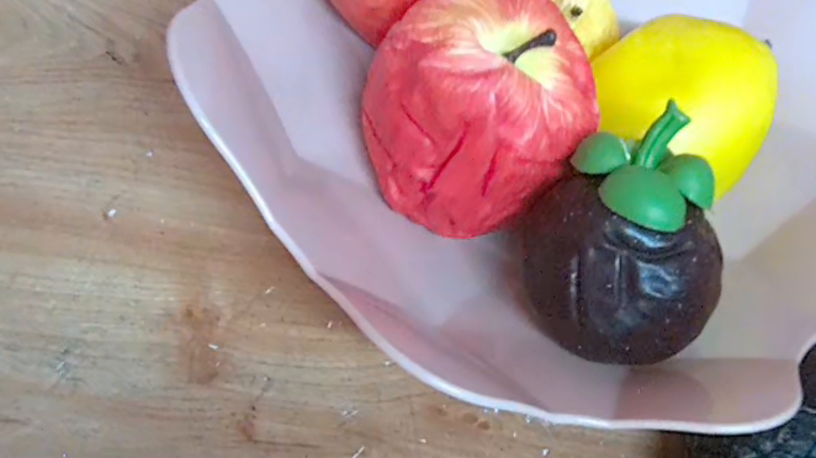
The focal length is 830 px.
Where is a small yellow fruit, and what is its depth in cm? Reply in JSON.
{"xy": [698, 64], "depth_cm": 27.5}
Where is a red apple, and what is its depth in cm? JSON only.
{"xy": [476, 110], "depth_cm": 23.8}
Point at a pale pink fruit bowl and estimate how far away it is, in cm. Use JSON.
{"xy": [271, 58], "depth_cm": 25.5}
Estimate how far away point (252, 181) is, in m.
0.21
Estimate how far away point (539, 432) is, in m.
0.28
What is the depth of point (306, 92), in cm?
26.5
